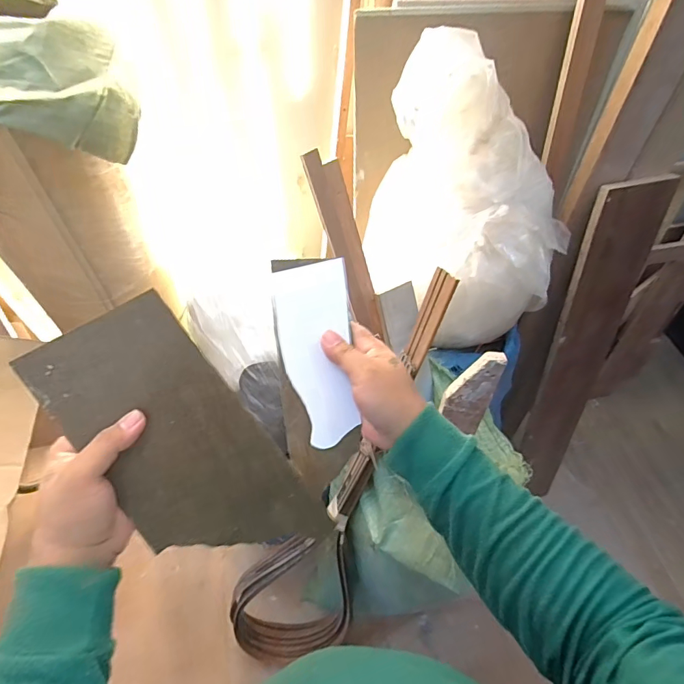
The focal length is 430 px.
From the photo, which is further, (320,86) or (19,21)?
(320,86)

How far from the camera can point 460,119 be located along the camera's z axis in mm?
693

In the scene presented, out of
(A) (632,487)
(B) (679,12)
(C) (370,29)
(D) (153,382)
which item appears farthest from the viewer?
(A) (632,487)

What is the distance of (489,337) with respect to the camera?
86.9 cm

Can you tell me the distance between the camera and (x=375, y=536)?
31.12 inches

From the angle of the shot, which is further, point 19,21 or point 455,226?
point 455,226

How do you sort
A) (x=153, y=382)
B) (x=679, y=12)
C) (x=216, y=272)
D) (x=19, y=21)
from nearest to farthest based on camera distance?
(x=153, y=382) → (x=19, y=21) → (x=679, y=12) → (x=216, y=272)

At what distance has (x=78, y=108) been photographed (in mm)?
571

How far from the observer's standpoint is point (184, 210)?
1.013 metres

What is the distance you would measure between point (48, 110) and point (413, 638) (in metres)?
1.410

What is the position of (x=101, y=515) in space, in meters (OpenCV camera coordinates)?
(-0.180, 0.130, 0.320)

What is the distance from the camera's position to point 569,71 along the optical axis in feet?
2.703

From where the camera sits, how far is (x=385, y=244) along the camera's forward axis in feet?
3.168

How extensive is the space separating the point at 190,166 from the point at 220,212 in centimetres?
12.4

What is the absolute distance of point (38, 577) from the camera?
0.296 m

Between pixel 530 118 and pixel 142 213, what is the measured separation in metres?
0.876

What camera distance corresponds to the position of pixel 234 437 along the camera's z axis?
38.5 centimetres

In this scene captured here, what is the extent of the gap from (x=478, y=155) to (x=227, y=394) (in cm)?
57.6

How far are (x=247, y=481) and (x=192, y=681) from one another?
105.4cm

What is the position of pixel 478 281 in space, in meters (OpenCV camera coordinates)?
(0.249, -0.110, 0.775)

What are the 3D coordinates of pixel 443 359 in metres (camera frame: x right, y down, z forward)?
(0.220, 0.039, 0.921)

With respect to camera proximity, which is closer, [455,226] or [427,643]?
[455,226]

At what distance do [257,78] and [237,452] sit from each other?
0.844 m
